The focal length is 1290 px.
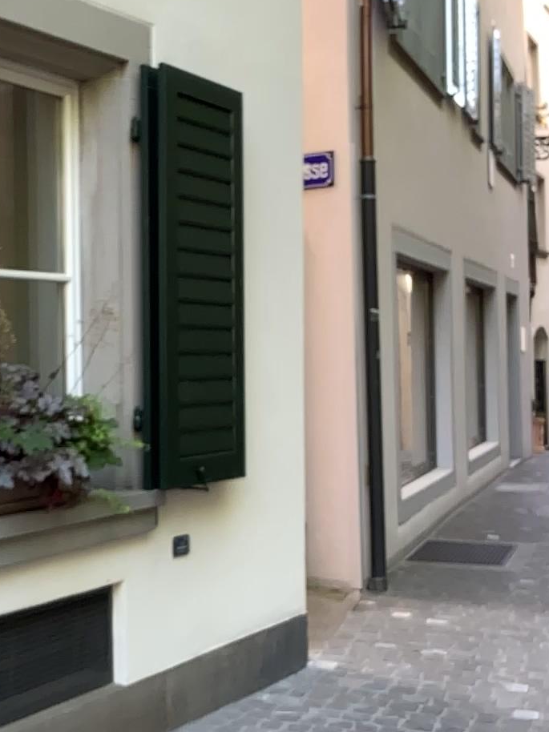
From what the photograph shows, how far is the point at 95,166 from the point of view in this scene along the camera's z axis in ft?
14.9

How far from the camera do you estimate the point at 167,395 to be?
15.0 feet

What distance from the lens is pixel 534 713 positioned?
5079mm

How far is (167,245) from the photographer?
4587mm

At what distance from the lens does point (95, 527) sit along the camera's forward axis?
4.21 metres

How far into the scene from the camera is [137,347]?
14.9 ft

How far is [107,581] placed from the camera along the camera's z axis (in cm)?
446

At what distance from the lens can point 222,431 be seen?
4.88 m

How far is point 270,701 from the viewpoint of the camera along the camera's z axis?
5025mm
